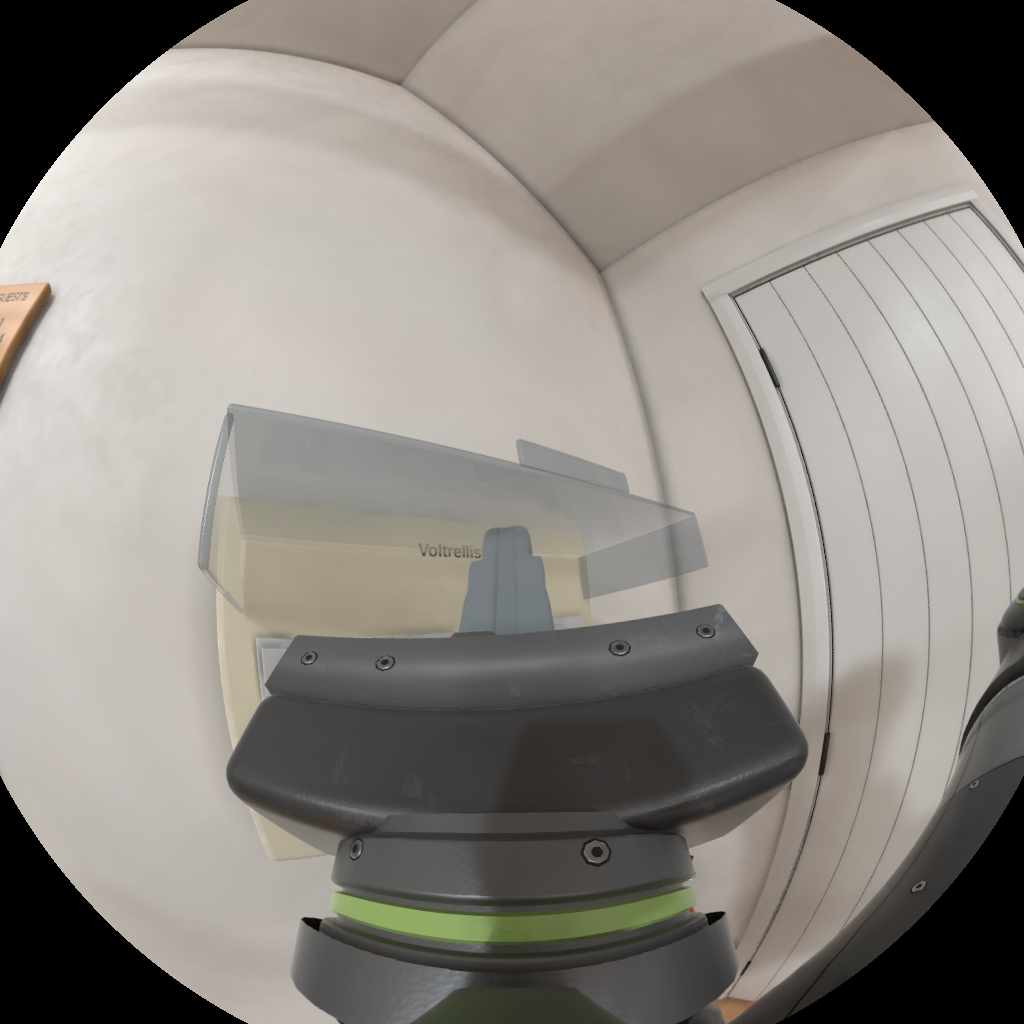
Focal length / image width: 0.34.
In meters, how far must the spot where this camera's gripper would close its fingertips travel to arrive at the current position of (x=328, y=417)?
0.228

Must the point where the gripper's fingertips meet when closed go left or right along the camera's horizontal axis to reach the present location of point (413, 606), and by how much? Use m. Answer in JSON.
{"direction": "left", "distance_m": 0.064}

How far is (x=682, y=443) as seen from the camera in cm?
65.9

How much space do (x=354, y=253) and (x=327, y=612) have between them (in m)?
0.431

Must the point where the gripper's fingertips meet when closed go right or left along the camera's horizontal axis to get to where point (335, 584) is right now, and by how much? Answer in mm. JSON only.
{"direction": "left", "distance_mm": 105}

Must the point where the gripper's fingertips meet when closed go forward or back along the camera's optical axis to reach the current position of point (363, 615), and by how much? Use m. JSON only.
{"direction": "forward", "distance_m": 0.033}

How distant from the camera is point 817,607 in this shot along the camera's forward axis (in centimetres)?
40.7

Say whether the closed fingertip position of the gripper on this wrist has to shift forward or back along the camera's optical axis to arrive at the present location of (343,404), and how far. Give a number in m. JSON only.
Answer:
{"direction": "forward", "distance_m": 0.129}

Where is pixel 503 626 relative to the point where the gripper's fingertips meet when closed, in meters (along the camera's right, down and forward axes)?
(-0.001, 0.017, -0.067)

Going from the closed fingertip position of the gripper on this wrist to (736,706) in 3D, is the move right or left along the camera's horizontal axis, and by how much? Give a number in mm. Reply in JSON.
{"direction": "right", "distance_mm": 42}

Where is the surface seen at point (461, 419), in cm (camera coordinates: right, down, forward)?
(-5.7, -10.5, 38.2)

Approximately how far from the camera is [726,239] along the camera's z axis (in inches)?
21.41

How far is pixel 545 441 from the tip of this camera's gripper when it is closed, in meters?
0.330

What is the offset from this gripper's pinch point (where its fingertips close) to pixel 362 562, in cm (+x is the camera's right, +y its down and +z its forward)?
(-9.3, 1.6, 4.1)

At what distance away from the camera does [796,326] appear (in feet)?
1.491

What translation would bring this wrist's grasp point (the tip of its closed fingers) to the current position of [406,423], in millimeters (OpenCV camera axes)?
(-105, -106, 171)

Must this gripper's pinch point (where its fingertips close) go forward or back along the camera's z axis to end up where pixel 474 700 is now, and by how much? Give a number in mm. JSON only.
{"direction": "back", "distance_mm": 105}

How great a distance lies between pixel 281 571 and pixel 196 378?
208 millimetres

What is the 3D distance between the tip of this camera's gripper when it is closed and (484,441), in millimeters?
255
